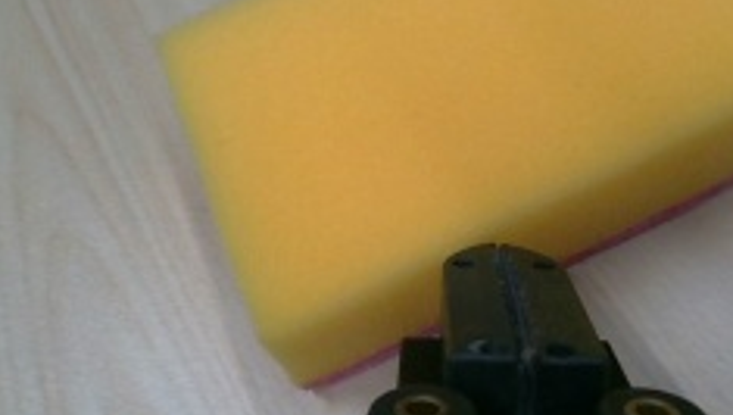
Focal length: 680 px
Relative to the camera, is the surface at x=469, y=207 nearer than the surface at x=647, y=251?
yes
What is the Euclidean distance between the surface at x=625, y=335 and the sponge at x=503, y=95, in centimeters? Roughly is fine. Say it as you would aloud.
five centimetres
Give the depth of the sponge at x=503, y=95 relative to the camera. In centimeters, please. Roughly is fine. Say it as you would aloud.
twelve centimetres
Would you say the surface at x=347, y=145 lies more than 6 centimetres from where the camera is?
yes
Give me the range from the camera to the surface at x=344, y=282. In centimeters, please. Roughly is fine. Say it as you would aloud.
eleven centimetres
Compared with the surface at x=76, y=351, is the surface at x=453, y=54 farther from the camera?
no
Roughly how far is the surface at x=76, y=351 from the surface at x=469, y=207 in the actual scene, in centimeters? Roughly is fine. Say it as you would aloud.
nine centimetres
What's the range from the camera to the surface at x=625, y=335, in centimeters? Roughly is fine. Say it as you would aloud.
twelve centimetres
